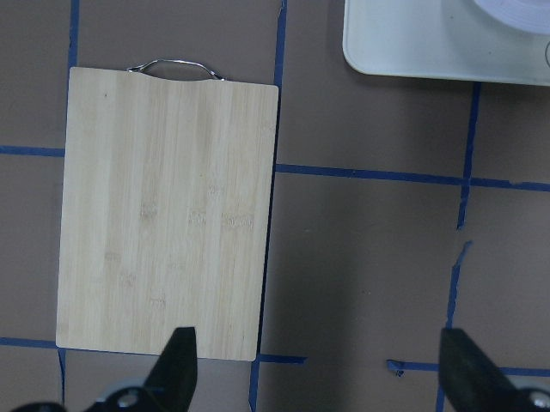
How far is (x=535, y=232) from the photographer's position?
1.606 ft

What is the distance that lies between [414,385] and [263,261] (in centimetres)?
25.1

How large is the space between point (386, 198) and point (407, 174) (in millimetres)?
39

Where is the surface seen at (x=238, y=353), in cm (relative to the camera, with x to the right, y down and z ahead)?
(-4.7, 17.8, 48.7)

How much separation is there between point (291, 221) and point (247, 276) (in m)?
0.09

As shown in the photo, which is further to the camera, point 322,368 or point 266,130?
point 322,368

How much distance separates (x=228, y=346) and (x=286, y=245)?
143 mm

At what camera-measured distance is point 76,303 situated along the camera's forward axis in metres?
0.48

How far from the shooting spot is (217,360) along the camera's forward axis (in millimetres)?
497

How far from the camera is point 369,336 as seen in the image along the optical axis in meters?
0.50

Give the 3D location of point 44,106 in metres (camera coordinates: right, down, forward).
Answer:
(-0.275, -0.119, 0.469)

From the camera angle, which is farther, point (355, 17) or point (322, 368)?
point (322, 368)

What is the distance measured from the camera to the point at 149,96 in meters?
0.47

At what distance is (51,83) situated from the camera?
46.7 cm

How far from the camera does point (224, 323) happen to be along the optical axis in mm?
485

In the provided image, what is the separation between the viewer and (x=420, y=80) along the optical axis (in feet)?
1.56

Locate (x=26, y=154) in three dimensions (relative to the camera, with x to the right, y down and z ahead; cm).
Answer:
(-29.8, -6.3, 47.2)

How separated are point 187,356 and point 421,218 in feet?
1.34

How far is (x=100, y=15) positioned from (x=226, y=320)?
1.281 ft

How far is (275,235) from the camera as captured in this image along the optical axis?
488mm
